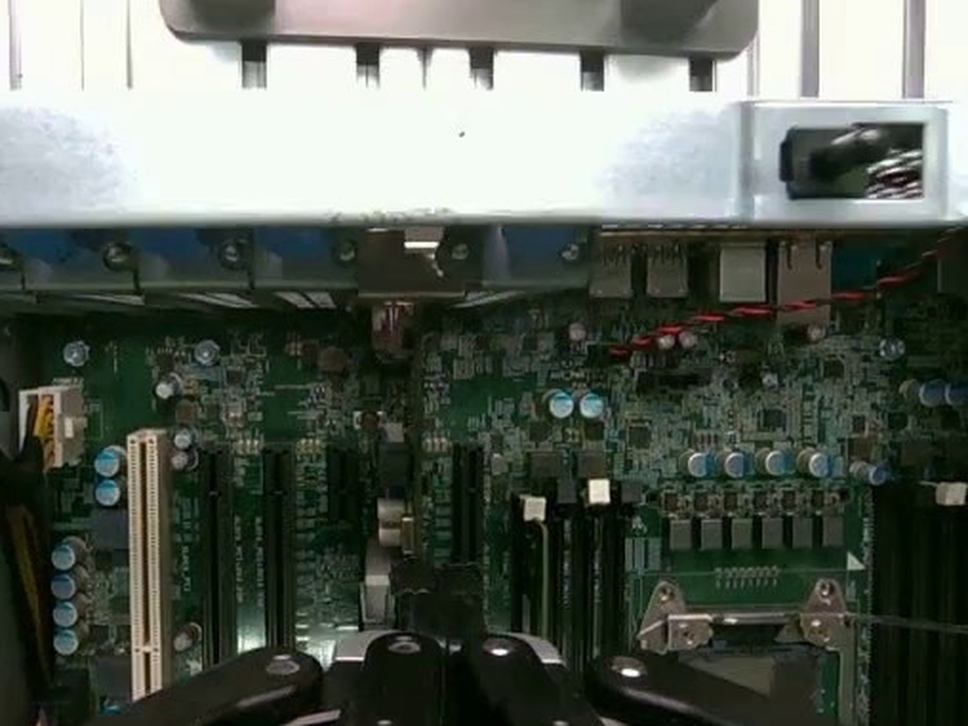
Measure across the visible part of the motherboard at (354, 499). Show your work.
Actual span ≈ 27.6 cm
Endpoints: (51, 498), (880, 503)
Apparent span = sqrt((880 - 51)^2 + (503 - 498)^2) = 829 px
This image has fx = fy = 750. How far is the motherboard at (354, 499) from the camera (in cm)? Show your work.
Distance = focal length * actual span / apparent span = 750 * 27.6 / 829 = 25.0 cm
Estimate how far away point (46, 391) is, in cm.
21.8
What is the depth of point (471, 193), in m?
0.094
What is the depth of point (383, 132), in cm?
9.4
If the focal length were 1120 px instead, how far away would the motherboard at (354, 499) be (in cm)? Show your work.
Distance = focal length * actual span / apparent span = 1120 * 27.6 / 829 = 37.3 cm
